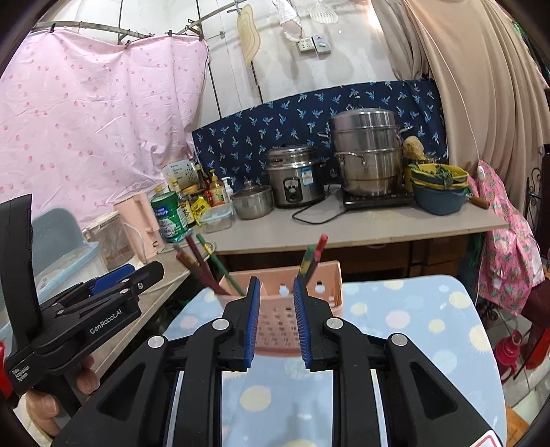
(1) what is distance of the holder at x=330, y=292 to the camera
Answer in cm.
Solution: ~32.8 centimetres
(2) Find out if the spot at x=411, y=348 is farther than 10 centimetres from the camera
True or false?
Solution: false
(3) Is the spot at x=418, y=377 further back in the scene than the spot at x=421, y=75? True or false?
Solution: false
